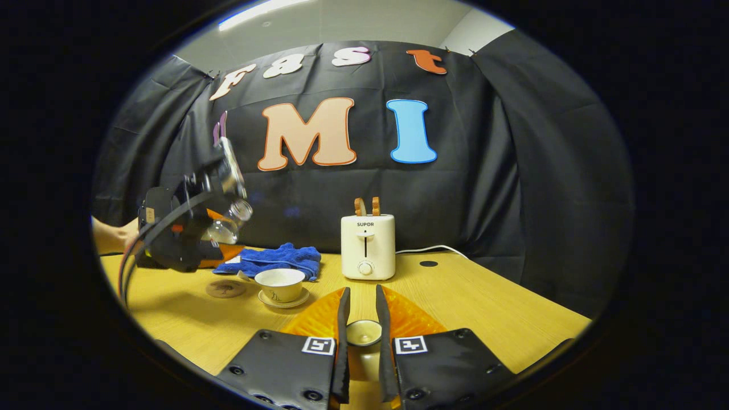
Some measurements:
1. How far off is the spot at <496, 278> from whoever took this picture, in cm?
That's 31.3 cm.
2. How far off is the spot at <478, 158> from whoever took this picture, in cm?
That's 56.2 cm.
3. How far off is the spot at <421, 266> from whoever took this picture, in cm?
That's 48.7 cm.
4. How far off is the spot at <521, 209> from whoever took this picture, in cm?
That's 51.0 cm.
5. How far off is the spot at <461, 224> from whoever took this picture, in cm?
That's 59.4 cm.
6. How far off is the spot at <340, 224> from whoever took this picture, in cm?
That's 64.5 cm.
